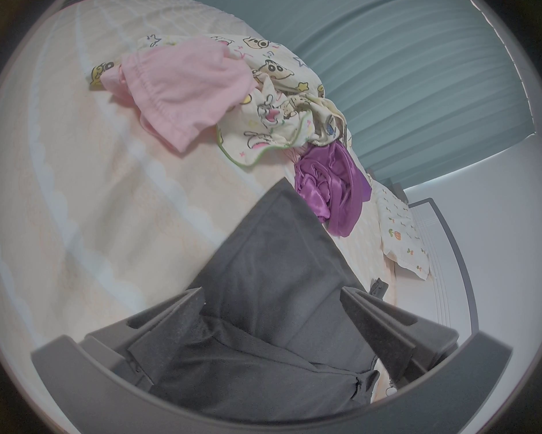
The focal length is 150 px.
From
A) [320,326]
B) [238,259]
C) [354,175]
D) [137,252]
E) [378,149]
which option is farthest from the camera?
[378,149]

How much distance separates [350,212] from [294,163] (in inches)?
4.89

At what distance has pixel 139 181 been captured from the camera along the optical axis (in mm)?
88

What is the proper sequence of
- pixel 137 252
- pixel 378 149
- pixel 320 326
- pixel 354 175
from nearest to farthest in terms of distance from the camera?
pixel 137 252, pixel 320 326, pixel 354 175, pixel 378 149

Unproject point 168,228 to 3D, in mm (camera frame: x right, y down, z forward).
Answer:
(-76, 8, 98)

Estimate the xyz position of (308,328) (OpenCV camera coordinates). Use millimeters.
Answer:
(45, 136, 153)

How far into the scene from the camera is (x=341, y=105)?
100.9 centimetres

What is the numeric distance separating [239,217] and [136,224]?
8.8 cm

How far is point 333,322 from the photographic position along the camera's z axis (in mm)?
190

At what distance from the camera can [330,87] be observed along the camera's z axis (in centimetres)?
94.5

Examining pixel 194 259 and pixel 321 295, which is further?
pixel 321 295

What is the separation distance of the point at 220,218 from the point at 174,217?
0.132ft

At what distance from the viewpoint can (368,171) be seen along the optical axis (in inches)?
50.51

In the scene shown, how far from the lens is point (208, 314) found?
0.10 meters

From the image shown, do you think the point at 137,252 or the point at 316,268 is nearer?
the point at 137,252

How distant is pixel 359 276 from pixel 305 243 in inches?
9.59

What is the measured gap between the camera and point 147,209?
0.296ft

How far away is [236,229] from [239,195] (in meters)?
0.04

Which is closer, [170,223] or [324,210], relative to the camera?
[170,223]

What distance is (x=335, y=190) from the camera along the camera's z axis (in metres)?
0.21

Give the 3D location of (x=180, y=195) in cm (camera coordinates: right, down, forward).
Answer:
(-7.3, -1.7, 11.0)

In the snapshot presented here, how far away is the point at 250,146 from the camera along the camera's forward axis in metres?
0.17

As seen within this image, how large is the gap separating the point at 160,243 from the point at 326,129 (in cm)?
24.2
